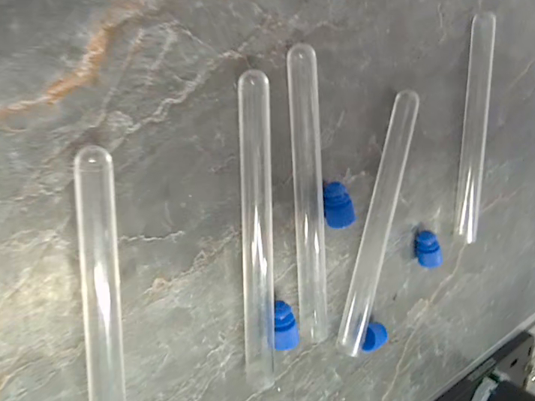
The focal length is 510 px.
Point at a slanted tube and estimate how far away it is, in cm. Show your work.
Pixel: (404, 109)
Edges: (347, 353), (410, 90)
Size in the image = sqrt((410 - 347)**2 + (353 - 90)**2) = 270 px
Real size ~ 15.1 cm
Distance = focal length * real size / size in the image = 510 * 15.1 / 270 = 28.5 cm
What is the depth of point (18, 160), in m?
0.171
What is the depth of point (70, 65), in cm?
17.6
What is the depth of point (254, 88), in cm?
21.9
